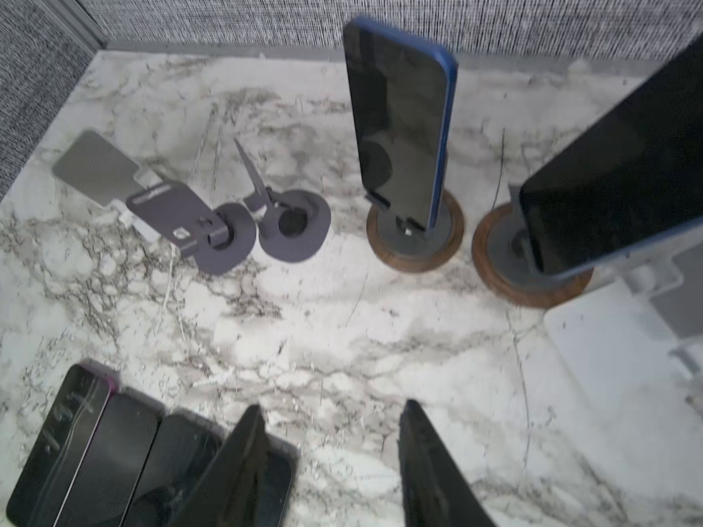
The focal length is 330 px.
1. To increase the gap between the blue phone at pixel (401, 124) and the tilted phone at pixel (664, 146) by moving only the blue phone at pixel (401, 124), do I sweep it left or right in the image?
left
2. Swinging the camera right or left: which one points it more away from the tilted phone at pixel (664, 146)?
left
